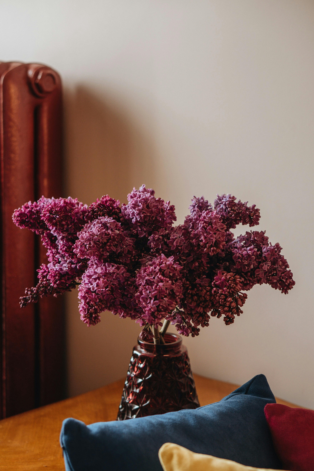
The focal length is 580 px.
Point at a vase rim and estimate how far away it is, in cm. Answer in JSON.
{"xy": [162, 345], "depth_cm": 89.7}
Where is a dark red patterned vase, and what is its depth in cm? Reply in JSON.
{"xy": [158, 379], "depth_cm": 88.8}
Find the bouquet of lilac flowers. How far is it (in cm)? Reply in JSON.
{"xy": [152, 258], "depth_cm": 81.0}
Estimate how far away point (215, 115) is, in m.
1.167
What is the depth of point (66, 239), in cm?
83.2
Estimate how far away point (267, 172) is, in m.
1.106
